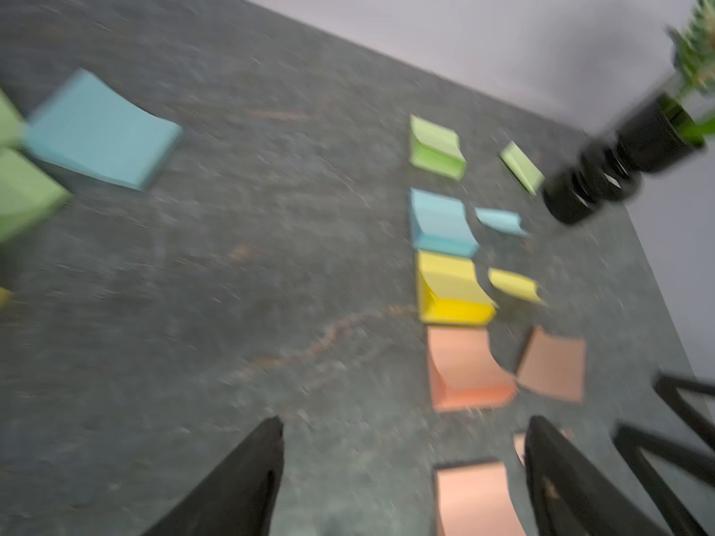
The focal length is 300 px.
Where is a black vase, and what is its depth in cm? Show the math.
Position in the image: (650, 146)
Endpoints: (604, 142), (637, 191)
Span in pixels = √((637 − 604)² + (191 − 142)²) = 59 px
True span ≈ 8.0 cm
Distance = focal length × true span ÷ span in pixels = 300 × 8.0 ÷ 59 = 40.7 cm
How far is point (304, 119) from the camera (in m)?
0.377
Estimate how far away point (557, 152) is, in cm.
59.6
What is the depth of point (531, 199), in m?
0.499
